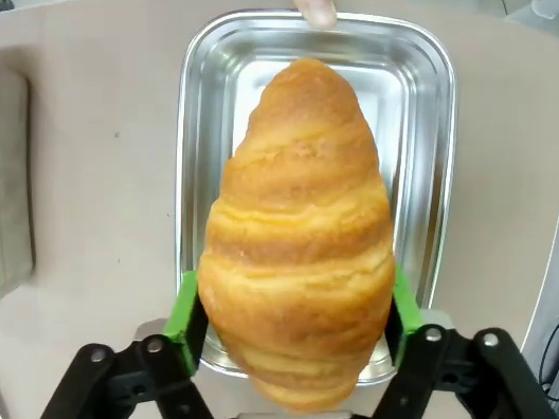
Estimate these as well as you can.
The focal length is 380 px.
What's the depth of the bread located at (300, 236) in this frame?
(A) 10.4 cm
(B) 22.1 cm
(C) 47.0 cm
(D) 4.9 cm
(A)
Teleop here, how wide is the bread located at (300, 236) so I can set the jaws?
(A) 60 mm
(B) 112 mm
(A)
